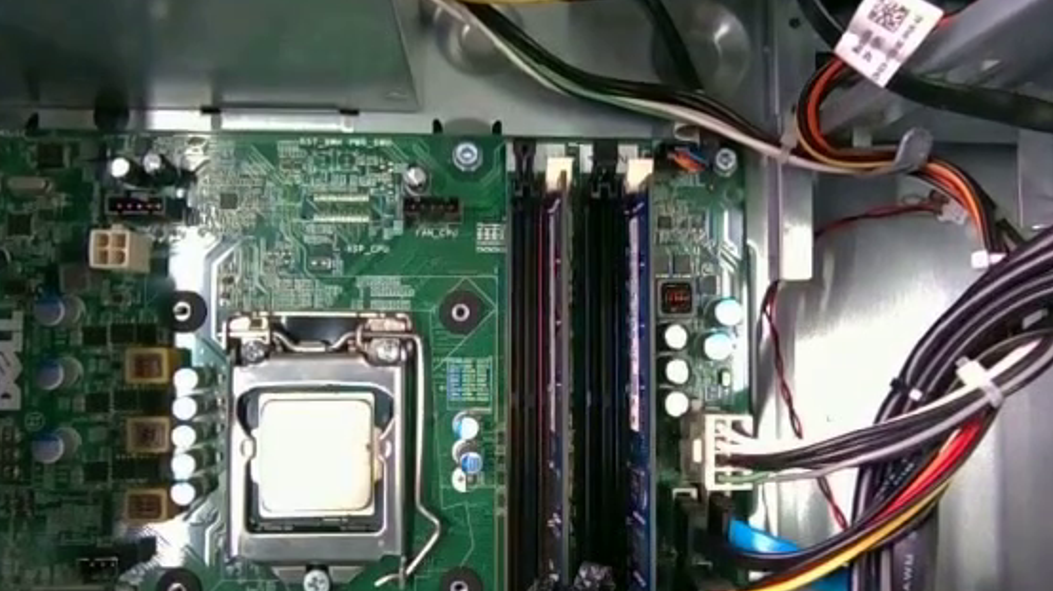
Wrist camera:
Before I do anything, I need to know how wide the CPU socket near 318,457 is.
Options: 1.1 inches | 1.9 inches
1.9 inches
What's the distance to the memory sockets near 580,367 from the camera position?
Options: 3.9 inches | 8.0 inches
8.0 inches
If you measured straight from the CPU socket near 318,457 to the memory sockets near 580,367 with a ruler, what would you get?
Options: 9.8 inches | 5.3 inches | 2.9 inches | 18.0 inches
2.9 inches
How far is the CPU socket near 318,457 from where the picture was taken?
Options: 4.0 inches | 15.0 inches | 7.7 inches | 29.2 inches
7.7 inches
